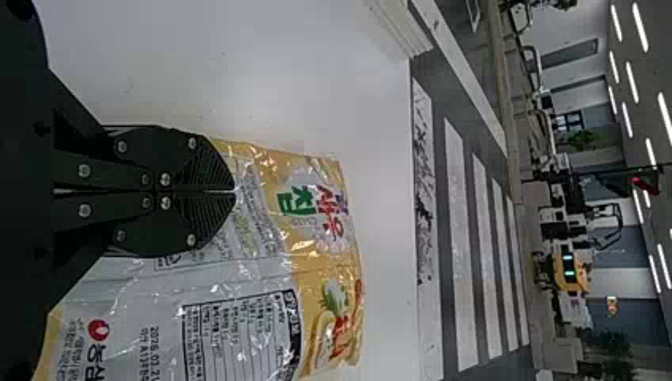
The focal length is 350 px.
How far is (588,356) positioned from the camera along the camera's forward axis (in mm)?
10124

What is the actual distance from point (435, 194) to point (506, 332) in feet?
7.84

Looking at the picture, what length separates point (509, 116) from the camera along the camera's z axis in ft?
20.68

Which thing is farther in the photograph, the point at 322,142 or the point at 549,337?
the point at 549,337

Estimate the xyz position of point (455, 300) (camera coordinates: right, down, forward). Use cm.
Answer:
(93.7, 91.7, 281.6)

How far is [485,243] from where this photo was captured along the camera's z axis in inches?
153.98

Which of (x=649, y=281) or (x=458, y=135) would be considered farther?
(x=649, y=281)

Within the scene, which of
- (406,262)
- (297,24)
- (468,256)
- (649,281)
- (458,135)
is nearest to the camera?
(297,24)

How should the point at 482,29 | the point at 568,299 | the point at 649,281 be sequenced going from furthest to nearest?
the point at 649,281, the point at 568,299, the point at 482,29

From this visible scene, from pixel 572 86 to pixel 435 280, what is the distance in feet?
36.14

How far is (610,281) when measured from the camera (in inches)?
404.13

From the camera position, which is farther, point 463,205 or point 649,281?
point 649,281

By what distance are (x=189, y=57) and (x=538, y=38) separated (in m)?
11.77

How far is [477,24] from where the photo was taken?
5725mm

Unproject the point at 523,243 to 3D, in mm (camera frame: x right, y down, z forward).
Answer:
(3124, 936, 5867)

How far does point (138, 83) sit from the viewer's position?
0.23 m

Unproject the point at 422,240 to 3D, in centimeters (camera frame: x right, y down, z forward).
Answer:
(57.6, 36.6, 245.2)

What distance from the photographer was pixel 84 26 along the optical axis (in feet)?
0.67

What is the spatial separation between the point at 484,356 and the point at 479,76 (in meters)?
3.83

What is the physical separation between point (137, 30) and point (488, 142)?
522.1 cm

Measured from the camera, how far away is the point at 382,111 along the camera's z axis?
519 millimetres

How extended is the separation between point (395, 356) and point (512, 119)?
6.77 m

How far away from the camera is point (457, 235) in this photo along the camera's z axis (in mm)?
3097
